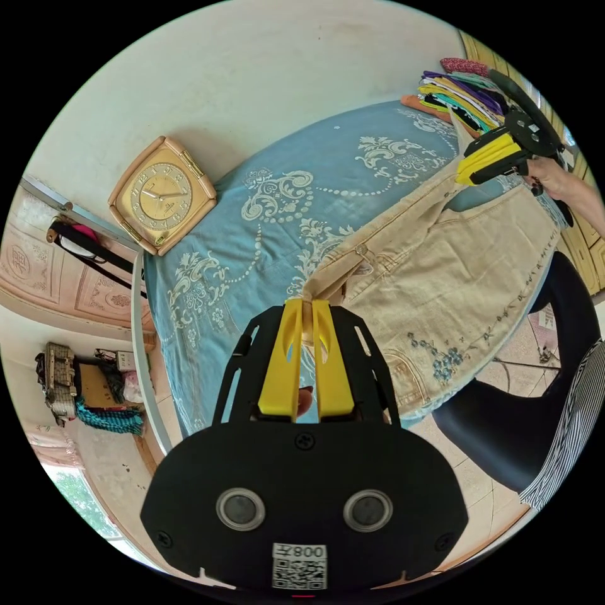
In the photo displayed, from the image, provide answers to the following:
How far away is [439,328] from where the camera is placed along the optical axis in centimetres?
24.1

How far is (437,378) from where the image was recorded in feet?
0.730

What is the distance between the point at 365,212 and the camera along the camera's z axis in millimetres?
341

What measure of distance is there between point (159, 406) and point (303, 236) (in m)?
1.892

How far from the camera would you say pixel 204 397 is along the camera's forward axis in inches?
14.27

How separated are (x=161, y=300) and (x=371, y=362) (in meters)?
0.660

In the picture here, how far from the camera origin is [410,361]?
9.70 inches

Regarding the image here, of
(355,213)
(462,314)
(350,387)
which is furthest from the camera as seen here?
(355,213)

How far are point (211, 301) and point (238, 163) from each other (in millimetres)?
554

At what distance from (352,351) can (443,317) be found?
0.856 feet

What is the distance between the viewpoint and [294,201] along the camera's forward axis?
403mm

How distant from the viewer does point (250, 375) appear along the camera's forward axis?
7.3cm

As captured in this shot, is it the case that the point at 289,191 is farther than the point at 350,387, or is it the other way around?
the point at 289,191

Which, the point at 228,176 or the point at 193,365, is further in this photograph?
the point at 228,176

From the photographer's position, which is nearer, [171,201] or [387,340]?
[387,340]

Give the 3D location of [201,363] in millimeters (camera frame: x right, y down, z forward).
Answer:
(-255, 136, 384)

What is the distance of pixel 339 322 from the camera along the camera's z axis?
0.101m

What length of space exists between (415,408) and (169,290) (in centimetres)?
70.6

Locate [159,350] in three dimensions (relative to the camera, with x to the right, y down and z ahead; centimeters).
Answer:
(-130.9, 37.5, 124.7)

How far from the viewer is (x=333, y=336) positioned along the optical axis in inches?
3.62

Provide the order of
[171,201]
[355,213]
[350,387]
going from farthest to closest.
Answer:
[171,201]
[355,213]
[350,387]

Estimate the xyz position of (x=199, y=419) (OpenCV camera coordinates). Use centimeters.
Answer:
(-27.1, 28.4, 35.5)

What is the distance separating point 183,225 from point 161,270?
185 millimetres
